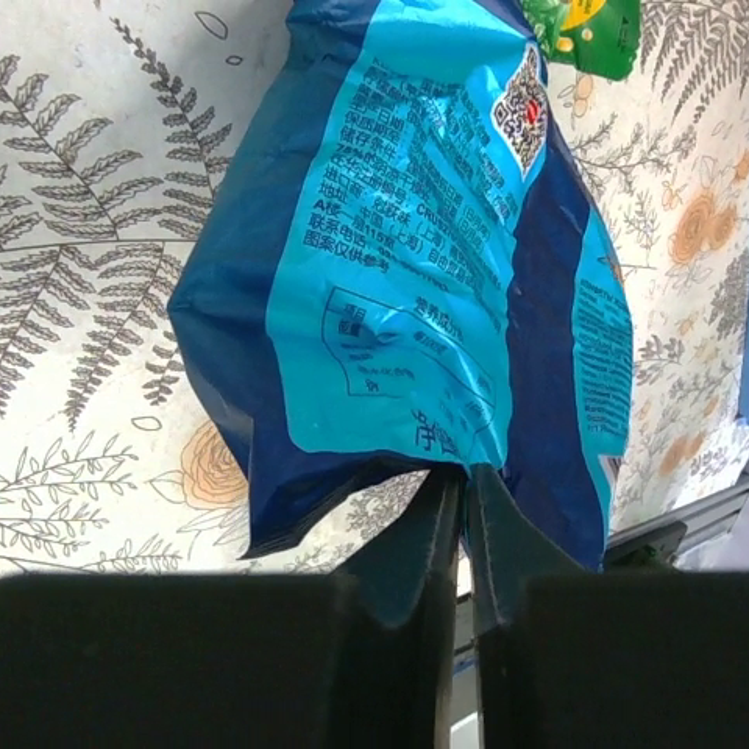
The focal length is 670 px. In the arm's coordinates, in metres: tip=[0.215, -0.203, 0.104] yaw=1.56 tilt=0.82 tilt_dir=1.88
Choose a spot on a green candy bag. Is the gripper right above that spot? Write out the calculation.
Green candy bag: pixel (571, 35)
Spot straight below the gripper: (246, 312)
Error right in the picture ~ 0.126 m
Error up in the picture ~ 0.063 m
Picture right, in the arm's axes = (cos(yaw), sin(yaw)) = (cos(1.56), sin(1.56)) = (0.011, 1.000)
Picture up, in the arm's axes = (-sin(yaw), cos(yaw)) = (-1.000, 0.011)
Move = error right * picture right + error up * picture up = 0.126 * (0.011, 1.000) + 0.063 * (-1.000, 0.011) = (-0.062, 0.127) m
Target = tip + move = (0.215, -0.203) + (-0.062, 0.127) = (0.153, -0.076) m
Length of the move = sqrt((-0.062)**2 + 0.127**2) = 0.141 m
Lined up (within 0.02 m)? 0.141 >= 0.02, so no
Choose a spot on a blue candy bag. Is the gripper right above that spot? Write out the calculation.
Blue candy bag: pixel (401, 311)
Spot straight below the gripper: (246, 312)
Error right in the picture ~ -0.004 m
Error up in the picture ~ 0.036 m
Picture right, in the arm's axes = (cos(yaw), sin(yaw)) = (cos(1.56), sin(1.56)) = (0.011, 1.000)
Picture up, in the arm's axes = (-sin(yaw), cos(yaw)) = (-1.000, 0.011)
Move = error right * picture right + error up * picture up = -0.004 * (0.011, 1.000) + 0.036 * (-1.000, 0.011) = (-0.036, -0.004) m
Target = tip + move = (0.215, -0.203) + (-0.036, -0.004) = (0.179, -0.207) m
Length of the move = sqrt((-0.036)**2 + (-0.004)**2) = 0.036 m
Lined up (within 0.02 m)? 0.036 >= 0.02, so no
